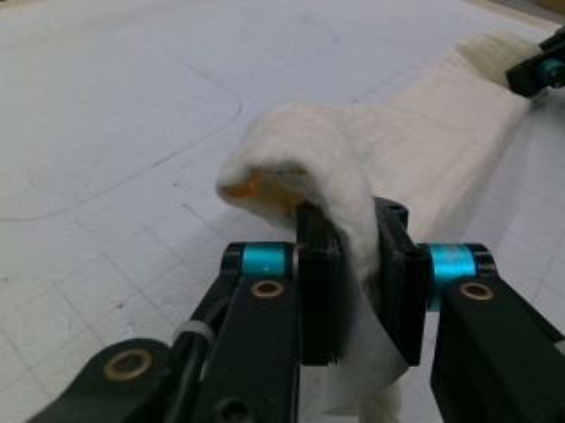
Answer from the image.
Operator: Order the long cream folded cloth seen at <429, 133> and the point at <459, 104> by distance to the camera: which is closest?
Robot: The long cream folded cloth seen at <429, 133> is nearer the lens.
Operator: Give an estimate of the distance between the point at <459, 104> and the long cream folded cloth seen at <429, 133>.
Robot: About 5.3 cm apart.
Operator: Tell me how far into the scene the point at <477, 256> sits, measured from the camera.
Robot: The depth is 7.9 cm.
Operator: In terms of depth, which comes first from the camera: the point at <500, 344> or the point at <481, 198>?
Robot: The point at <500, 344> is closest.
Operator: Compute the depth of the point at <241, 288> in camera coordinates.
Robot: Its depth is about 7.0 cm.
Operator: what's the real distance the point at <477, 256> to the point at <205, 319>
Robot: Close to 5.7 cm.
